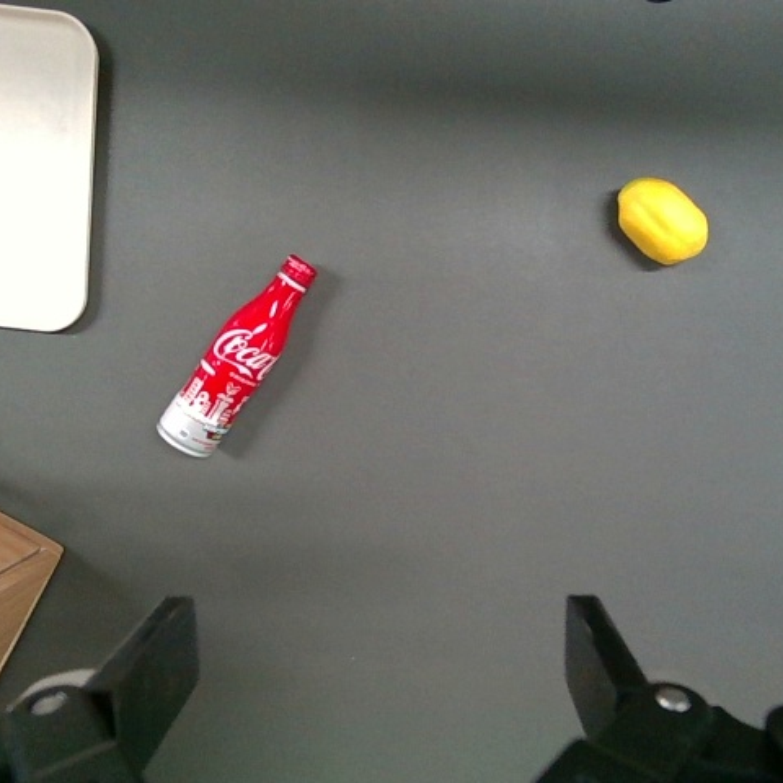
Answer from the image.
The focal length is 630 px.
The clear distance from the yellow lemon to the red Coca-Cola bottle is 25.4 centimetres.
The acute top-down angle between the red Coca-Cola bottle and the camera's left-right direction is 53°.
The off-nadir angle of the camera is 6°.
